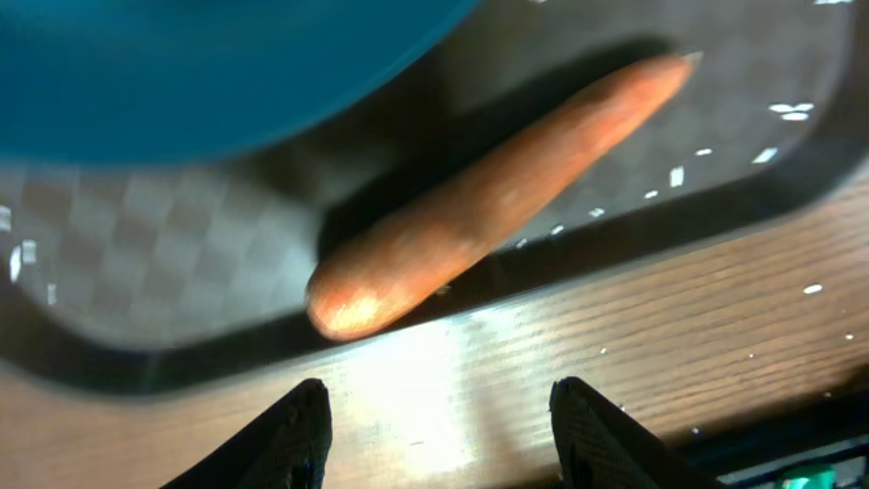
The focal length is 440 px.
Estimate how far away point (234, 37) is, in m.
0.117
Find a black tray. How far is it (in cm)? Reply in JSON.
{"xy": [152, 306], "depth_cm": 14.3}
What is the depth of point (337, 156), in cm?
13.2
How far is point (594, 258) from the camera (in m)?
0.147
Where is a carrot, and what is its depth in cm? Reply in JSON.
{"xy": [436, 237], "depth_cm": 12.0}
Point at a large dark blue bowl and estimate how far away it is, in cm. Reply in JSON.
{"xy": [145, 80], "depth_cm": 11.5}
